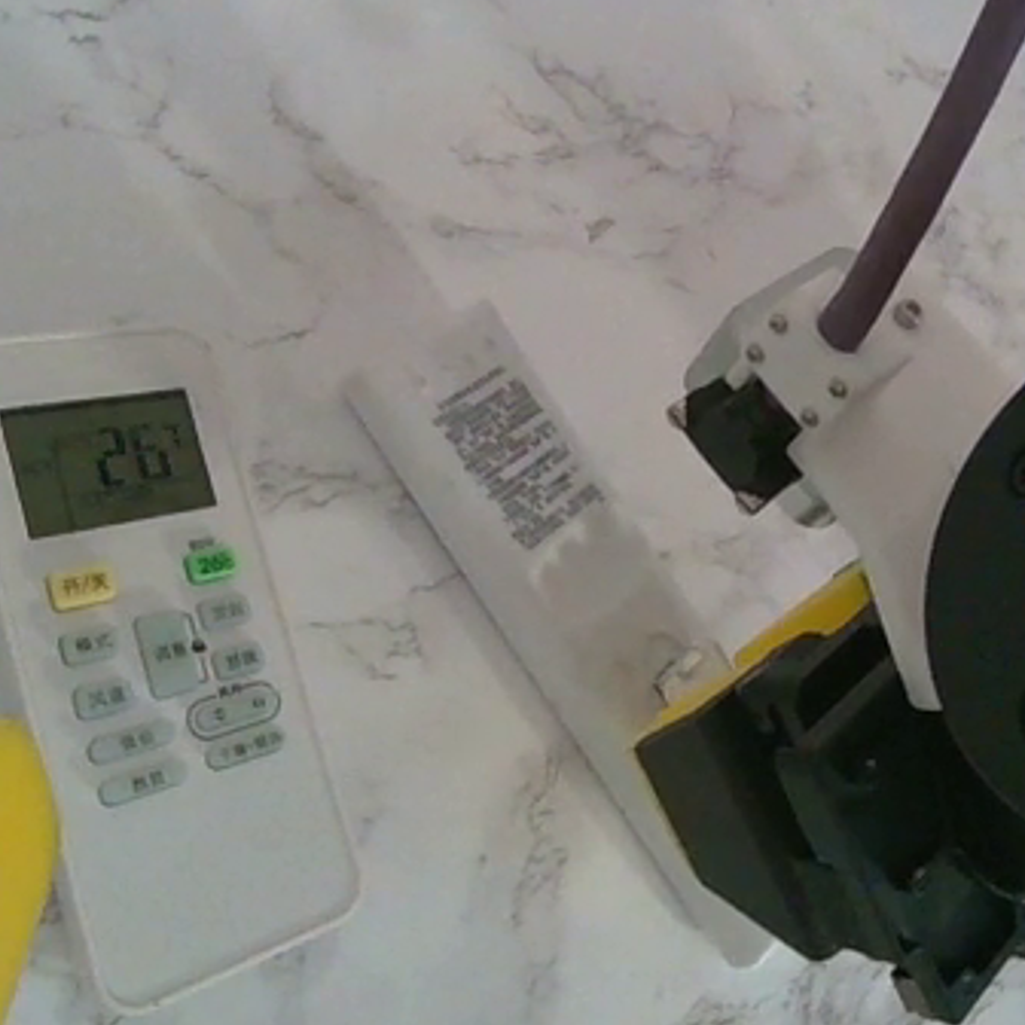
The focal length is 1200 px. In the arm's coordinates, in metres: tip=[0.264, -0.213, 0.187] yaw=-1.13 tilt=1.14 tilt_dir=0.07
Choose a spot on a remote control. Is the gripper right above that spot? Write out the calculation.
Remote control: at (517, 517)
Where the gripper would land: (70, 929)
Offset right in the picture ≈ 0.083 m
Offset up in the picture ≈ 0.101 m
Picture right, in the arm's axes = (cos(yaw), sin(yaw)) = (cos(-1.13), sin(-1.13)) = (0.427, -0.904)
Picture up, in the arm's axes = (-sin(yaw), cos(yaw)) = (0.904, 0.427)
Move = offset right · picture right + offset up · picture up = 0.083 · (0.427, -0.904) + 0.101 · (0.904, 0.427) = (0.127, -0.032) m
New position = tip + move = (0.264, -0.213) + (0.127, -0.032) = (0.391, -0.245) m
Length of the move = √(0.127² + (-0.032)²) = 0.131 m
Lined up (within 0.02 m)? 0.131 ≥ 0.02, so no
